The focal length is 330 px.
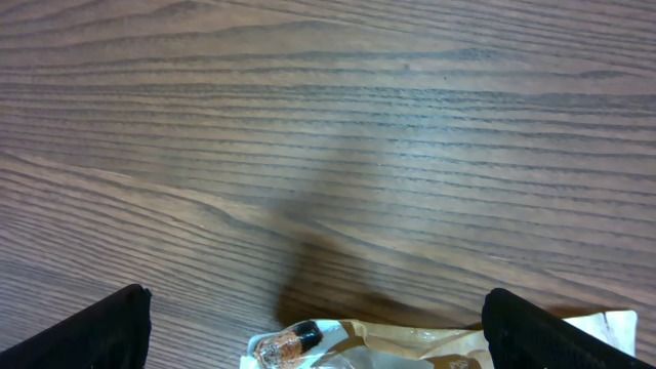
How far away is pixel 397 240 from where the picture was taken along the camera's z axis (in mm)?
199

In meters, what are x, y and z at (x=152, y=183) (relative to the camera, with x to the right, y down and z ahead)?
(-0.112, 0.001, 0.214)

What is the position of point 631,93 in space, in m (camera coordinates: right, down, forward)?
(0.174, -0.051, 0.187)

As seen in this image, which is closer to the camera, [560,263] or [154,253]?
[560,263]

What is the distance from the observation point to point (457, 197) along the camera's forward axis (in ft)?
0.642

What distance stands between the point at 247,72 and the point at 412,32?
10.4 cm

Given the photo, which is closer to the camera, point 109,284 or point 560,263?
point 560,263

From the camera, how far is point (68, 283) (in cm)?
22.0

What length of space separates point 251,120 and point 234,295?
111mm

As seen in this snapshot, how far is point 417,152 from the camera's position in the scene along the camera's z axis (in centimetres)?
19.8

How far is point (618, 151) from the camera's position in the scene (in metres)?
0.187

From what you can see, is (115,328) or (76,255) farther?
(76,255)

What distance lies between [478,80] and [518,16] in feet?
0.142

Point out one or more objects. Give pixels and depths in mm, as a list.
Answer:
- pouch [431,343]: 197 mm

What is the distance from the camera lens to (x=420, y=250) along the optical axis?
0.198 meters

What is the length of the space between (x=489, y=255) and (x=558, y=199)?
0.051 meters

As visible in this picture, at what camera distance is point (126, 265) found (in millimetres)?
216

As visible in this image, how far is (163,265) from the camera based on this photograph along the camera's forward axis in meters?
0.213
